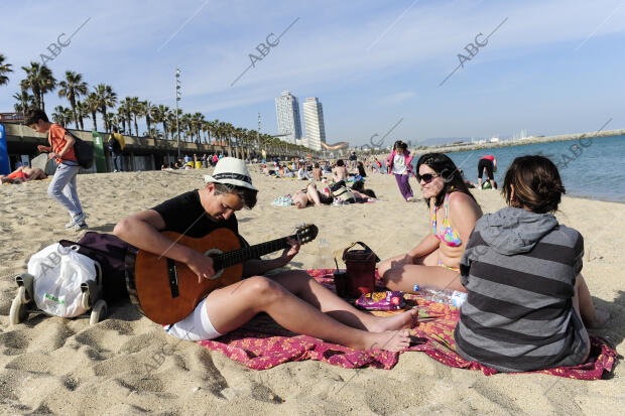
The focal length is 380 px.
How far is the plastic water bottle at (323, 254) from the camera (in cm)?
459.4
